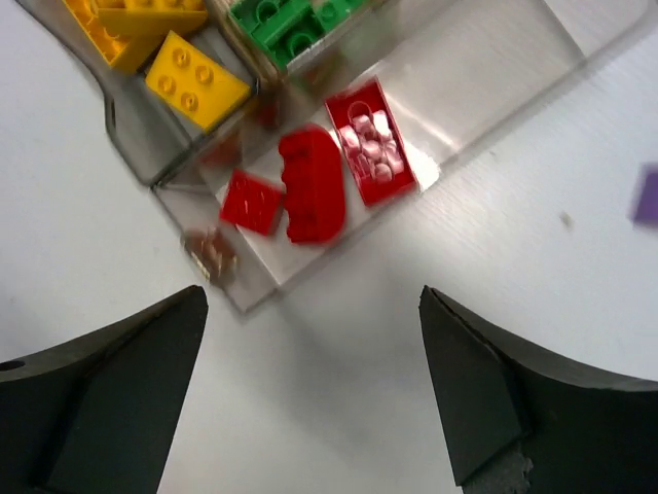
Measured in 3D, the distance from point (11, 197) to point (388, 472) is 32.1cm.
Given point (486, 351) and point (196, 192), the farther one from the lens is point (196, 192).
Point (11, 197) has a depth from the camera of 28.3cm.
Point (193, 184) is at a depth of 22.7cm.
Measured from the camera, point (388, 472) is 25.8cm away.
